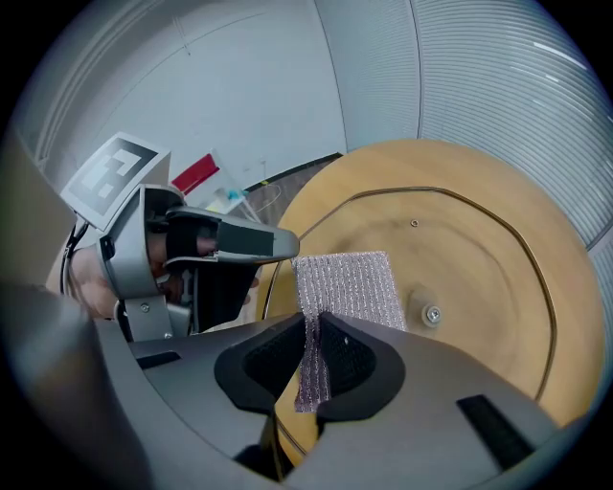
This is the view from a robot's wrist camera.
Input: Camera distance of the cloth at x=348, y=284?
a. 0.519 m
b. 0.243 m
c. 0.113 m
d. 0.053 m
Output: c
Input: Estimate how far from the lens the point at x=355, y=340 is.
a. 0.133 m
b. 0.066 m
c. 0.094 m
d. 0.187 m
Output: b
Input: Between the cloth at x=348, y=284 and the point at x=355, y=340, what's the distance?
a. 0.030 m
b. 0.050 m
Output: b
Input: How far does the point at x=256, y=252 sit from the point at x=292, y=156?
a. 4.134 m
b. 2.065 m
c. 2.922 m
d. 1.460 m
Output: b
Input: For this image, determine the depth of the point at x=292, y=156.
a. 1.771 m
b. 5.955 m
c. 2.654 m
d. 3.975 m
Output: a
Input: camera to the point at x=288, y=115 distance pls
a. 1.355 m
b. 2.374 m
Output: a
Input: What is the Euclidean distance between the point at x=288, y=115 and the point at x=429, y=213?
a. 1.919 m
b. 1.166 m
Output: a
